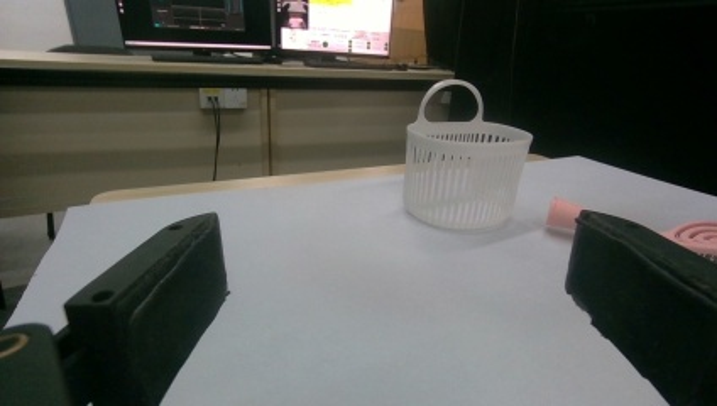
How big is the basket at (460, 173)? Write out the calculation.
Real size ≈ 12.4 cm
Edges: (406, 141), (522, 173)
Size in the image = √((522 − 406)² + (173 − 141)²) = 120 px
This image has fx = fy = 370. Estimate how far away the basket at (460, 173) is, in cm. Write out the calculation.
Depth = focal length × real size ÷ size in the image = 370 × 12.4 ÷ 120 = 38.2 cm
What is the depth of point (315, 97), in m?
1.54
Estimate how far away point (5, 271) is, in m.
1.31
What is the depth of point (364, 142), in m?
1.72
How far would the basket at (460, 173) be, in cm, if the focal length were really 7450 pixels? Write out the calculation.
Depth = focal length × real size ÷ size in the image = 7450 × 12.4 ÷ 120 = 769.8 cm
